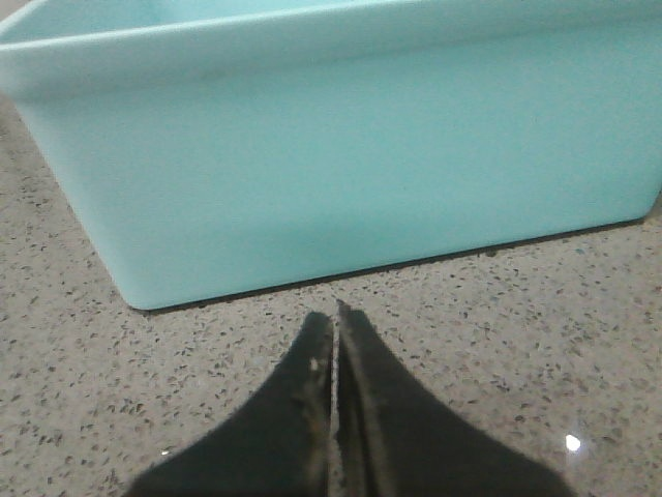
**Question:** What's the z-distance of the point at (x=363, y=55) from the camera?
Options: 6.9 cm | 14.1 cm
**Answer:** 14.1 cm

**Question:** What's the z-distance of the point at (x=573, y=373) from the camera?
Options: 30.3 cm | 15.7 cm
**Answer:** 15.7 cm

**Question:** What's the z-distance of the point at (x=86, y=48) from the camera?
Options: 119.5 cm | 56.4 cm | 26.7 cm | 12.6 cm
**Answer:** 12.6 cm

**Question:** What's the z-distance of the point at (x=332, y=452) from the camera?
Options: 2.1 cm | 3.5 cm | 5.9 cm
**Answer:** 5.9 cm

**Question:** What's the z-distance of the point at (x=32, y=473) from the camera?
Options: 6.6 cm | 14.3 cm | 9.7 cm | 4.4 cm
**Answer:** 14.3 cm

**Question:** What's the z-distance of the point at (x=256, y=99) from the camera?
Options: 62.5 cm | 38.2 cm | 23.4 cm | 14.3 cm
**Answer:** 14.3 cm

